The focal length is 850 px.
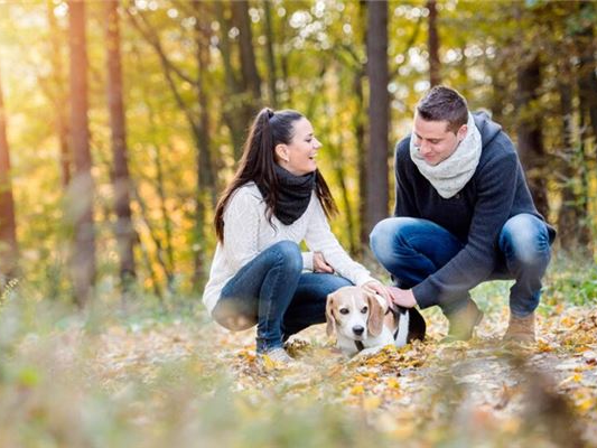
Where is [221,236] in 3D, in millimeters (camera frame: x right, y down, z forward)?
(-493, 82, 5435)

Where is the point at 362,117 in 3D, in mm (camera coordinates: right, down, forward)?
(1740, -2915, 23213)

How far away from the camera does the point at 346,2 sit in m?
22.4

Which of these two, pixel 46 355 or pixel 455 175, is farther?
pixel 455 175

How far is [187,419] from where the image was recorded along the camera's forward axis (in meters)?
2.48

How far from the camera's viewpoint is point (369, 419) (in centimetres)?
307

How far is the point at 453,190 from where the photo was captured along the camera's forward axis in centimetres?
514

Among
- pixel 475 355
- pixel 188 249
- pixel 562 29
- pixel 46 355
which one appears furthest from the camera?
pixel 188 249

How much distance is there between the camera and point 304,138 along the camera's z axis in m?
5.24

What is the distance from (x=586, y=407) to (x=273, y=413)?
123 cm

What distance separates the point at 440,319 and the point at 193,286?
9.27 metres

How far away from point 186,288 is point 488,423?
13.6 metres

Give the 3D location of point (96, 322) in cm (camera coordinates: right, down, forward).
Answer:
(-79, 38, 333)

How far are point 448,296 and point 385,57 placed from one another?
7324 mm

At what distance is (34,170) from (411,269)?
1794cm

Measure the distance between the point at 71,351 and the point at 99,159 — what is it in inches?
746

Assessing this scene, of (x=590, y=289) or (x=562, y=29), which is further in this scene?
(x=562, y=29)

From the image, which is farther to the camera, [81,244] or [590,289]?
[81,244]

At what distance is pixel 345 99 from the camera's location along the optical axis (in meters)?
25.3

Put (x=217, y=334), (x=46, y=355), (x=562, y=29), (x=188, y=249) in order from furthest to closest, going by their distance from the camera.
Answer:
(x=188, y=249) → (x=562, y=29) → (x=217, y=334) → (x=46, y=355)

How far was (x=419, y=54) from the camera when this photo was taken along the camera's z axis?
21.6 m

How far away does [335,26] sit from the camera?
72.7ft

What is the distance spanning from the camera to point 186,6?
1996cm
